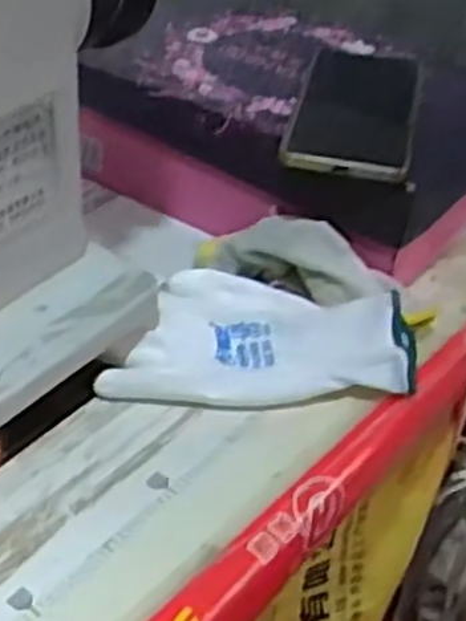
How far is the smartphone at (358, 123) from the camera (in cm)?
60.9
